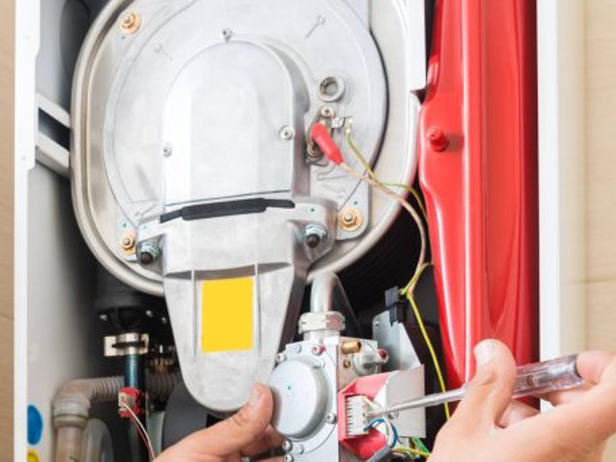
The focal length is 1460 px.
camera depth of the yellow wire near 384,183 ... 100.4 centimetres
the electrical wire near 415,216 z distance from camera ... 97.1 centimetres
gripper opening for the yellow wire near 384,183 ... 0.2 centimetres
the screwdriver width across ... 1.5 centimetres
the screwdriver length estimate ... 11.6 centimetres
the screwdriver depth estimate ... 80.3 centimetres
